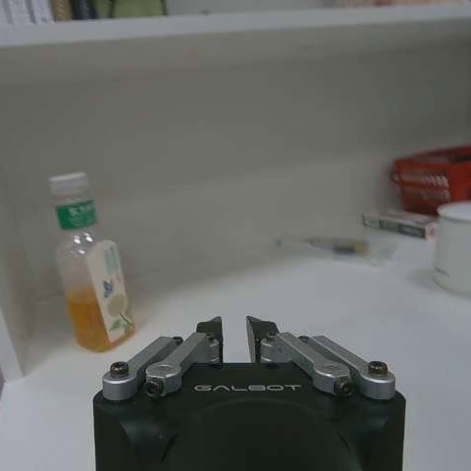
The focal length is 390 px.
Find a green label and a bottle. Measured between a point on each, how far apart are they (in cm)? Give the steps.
Green label: pixel (79, 215), depth ≈ 39.9 cm
Bottle: pixel (88, 260), depth ≈ 39.5 cm
Gap across the image ≈ 4.8 cm
Depth gap = 39.9 − 39.5 = 0.4 cm
Distance = √(gap across the image² + depth gap²) = √(4.8² + 0.4²) = 4.8 cm
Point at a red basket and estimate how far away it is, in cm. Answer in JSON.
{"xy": [433, 179], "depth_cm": 67.0}
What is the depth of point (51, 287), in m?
0.619
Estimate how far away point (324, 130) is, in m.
0.718
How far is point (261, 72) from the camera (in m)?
0.653
